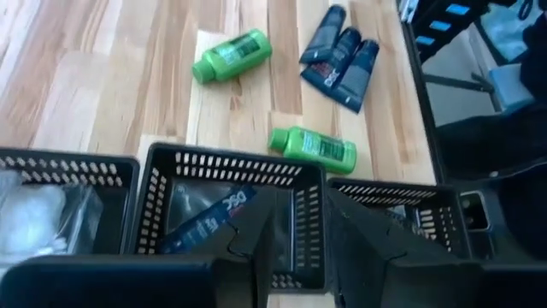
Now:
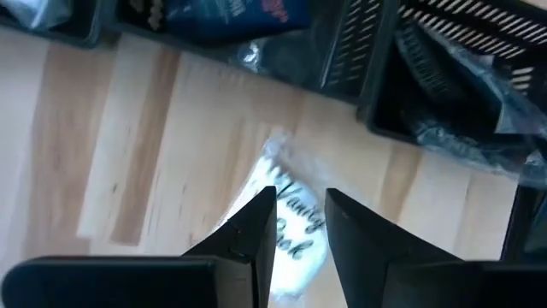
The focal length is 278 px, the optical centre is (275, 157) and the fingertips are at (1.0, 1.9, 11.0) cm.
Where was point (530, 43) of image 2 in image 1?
[422, 197]
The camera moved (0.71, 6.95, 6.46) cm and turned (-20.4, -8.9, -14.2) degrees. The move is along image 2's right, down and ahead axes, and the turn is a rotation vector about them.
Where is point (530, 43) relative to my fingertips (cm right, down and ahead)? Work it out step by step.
Same point in image 1: (422, 197)
Lens distortion: small
Corrected for the turn = (422, 197) rotated by (20.4, 8.9, 14.2) degrees = (477, 141)
Parallax in y = 141 - 43 = 98 px
Pixels from centre = 141 - 157 = -16 px
Depth = (focal length * move down - pixels from centre * move ahead) / parallax = (278 * 6.95 - (-16) * 6.46) / 98 = (1932.1 - (-103.36)) / 98 = 2035.46 / 98 = 20.8 cm
Right of the camera: about 19.3 cm
Down from the camera: about -8.6 cm
From the fingertips = (right, down, depth) - fingertips = (19.3, -8.6, 20.8) - (1.0, 1.9, 11.0) = (18.3, -10.5, 9.8) cm
Would closing now pinch that exact spot? no
